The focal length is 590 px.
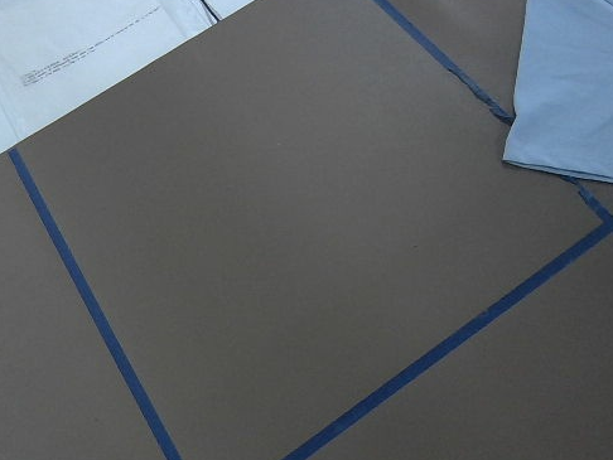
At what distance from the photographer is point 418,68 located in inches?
22.67

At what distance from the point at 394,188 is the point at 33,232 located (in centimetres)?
33.9

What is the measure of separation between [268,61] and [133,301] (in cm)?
27.5

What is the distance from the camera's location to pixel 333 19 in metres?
0.607

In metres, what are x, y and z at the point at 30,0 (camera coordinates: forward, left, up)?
(0.796, 0.387, 0.323)

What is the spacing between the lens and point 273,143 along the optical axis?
559mm

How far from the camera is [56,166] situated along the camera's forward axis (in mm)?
568

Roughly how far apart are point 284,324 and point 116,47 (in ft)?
1.550

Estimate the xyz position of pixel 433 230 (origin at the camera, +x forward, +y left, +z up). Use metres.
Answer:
(0.513, -0.109, 0.000)

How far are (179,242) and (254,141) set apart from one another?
0.396ft

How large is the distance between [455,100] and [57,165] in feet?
1.289

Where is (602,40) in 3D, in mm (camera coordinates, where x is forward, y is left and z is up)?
(570, -283, 182)

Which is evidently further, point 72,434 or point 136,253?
point 136,253

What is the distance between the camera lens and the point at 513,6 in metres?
0.593

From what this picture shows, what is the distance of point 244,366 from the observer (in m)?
0.482

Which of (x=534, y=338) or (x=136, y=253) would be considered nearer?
(x=534, y=338)

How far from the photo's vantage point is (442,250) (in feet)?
1.659

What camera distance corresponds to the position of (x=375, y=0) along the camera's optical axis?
0.613 m

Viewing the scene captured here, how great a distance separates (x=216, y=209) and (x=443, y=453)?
27.6 centimetres

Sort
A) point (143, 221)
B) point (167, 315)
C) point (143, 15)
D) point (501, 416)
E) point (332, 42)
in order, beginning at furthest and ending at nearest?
point (143, 15), point (332, 42), point (143, 221), point (167, 315), point (501, 416)

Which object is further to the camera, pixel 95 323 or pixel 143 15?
pixel 143 15

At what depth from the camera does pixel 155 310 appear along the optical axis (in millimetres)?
506

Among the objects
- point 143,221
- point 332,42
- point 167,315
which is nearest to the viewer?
point 167,315
